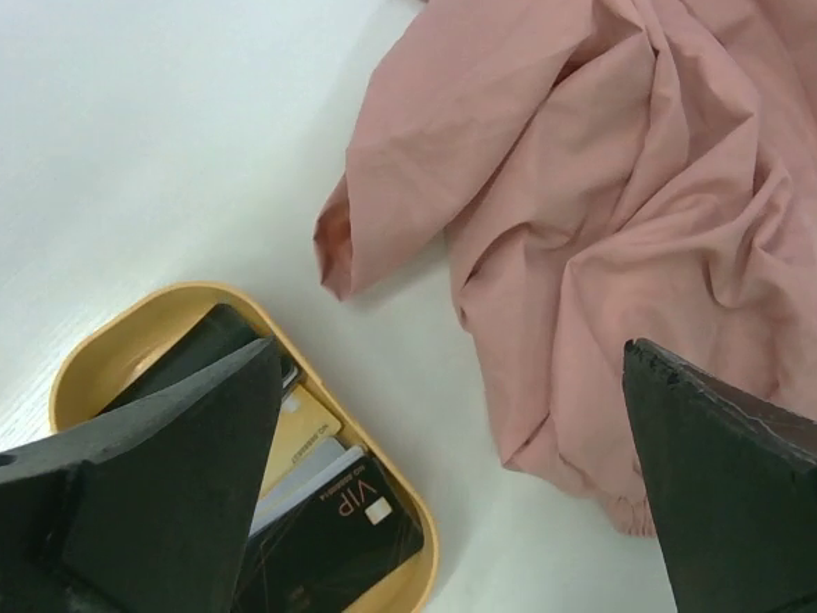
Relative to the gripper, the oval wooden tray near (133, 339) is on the left.
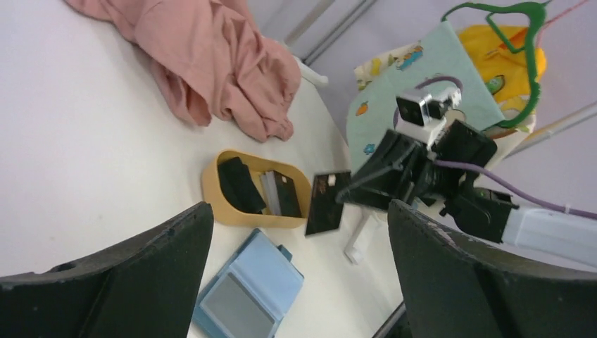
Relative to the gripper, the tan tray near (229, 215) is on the left.
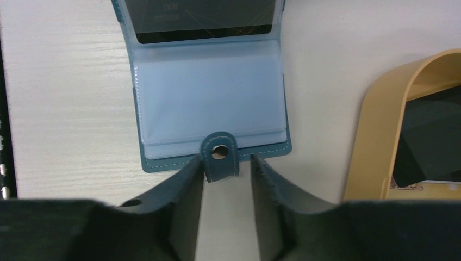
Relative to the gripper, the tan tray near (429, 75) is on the right.
